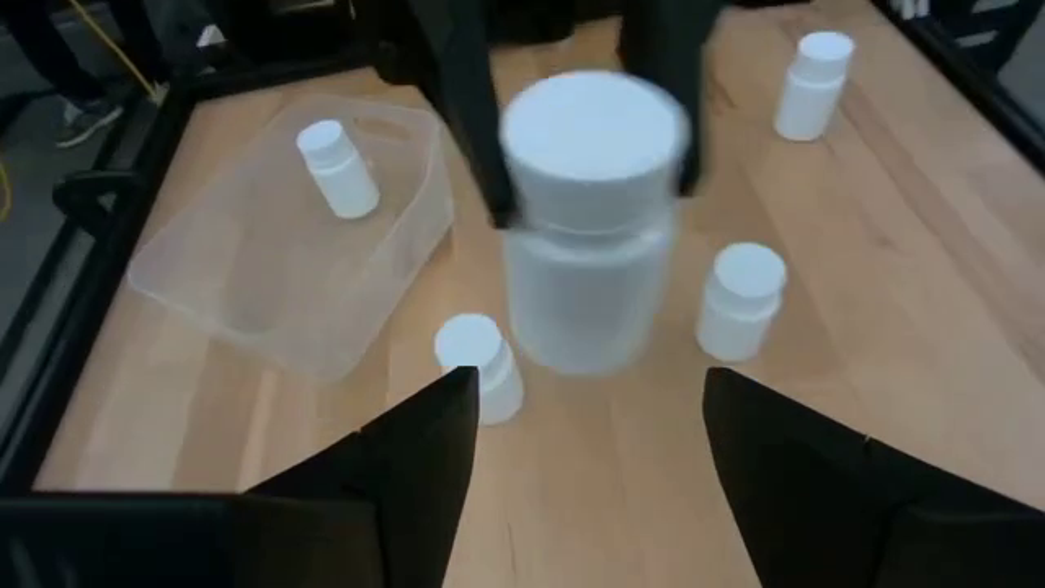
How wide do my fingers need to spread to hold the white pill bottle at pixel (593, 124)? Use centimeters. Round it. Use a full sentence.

A grasp on the white pill bottle at pixel (593, 124) requires a jaw opening of about 3 cm.

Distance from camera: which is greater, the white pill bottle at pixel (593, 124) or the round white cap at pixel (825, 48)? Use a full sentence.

Of the two, the white pill bottle at pixel (593, 124) and the round white cap at pixel (825, 48), the farther is the round white cap.

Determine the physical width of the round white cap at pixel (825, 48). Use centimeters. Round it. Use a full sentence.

From the image, the width of the round white cap at pixel (825, 48) is estimated at 3 cm.

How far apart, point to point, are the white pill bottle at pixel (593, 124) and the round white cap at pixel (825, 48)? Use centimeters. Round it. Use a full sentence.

The Euclidean distance from the white pill bottle at pixel (593, 124) to the round white cap at pixel (825, 48) measures 36 cm.

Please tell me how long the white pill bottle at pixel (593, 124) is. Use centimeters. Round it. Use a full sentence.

Taking its longest dimension, the white pill bottle at pixel (593, 124) measures about 7 cm.

